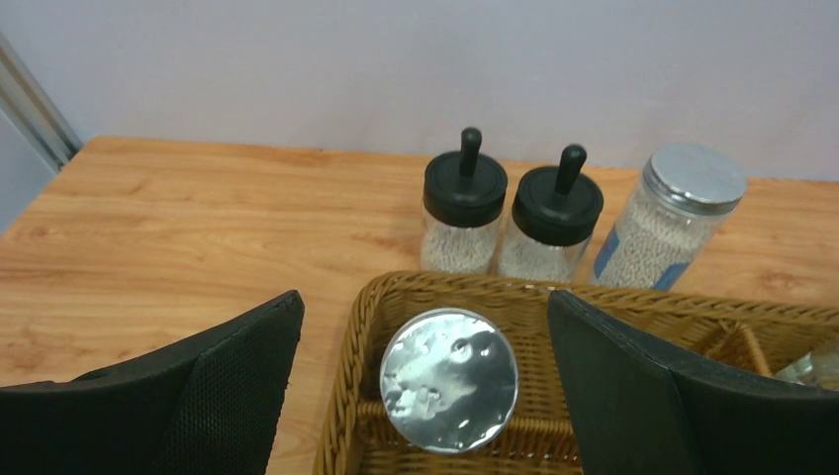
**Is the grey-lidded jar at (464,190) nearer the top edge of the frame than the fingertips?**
Yes.

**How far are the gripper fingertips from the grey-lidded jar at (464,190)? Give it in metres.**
0.168 metres.

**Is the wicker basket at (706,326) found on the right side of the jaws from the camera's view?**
Yes.

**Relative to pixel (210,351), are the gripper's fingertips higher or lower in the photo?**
Higher.

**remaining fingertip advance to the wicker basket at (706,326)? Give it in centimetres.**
7.5 centimetres.

